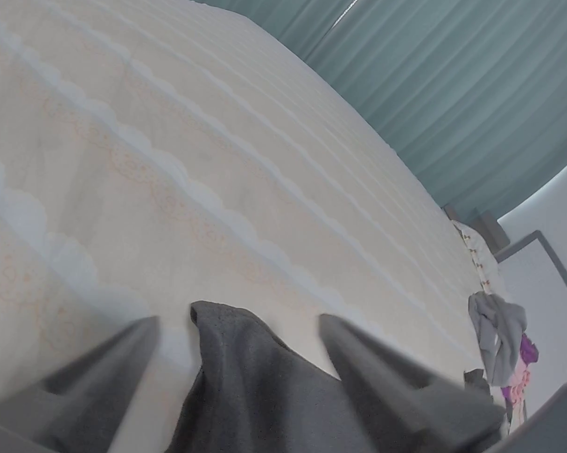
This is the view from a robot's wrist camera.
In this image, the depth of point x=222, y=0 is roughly 101.3 centimeters.
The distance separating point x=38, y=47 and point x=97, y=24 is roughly 9.2 centimeters.
